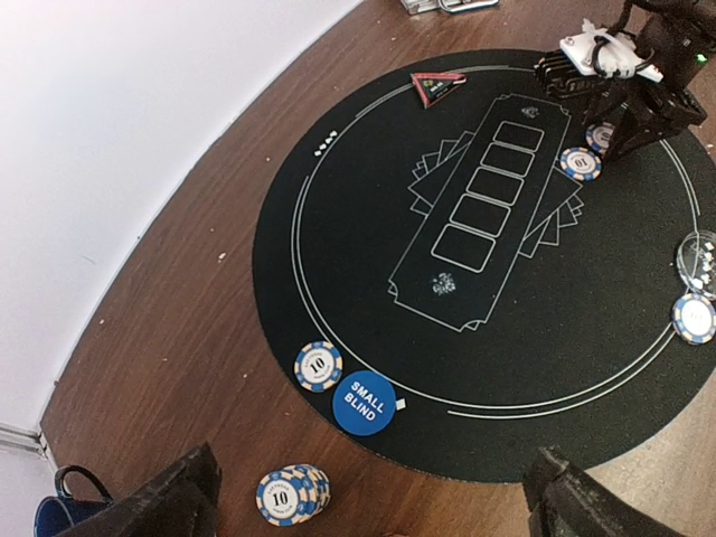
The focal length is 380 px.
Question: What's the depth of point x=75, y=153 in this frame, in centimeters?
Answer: Maybe 36.3 centimeters.

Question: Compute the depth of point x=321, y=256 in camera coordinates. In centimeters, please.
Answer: 34.2 centimeters.

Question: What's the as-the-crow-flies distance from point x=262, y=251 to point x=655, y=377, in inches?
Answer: My estimate is 14.3 inches.

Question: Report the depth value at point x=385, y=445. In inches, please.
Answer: Point x=385, y=445 sits about 9.9 inches away.

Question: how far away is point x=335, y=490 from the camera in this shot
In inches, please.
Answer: I'd say 9.7 inches.

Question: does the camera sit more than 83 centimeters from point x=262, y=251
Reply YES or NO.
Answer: NO

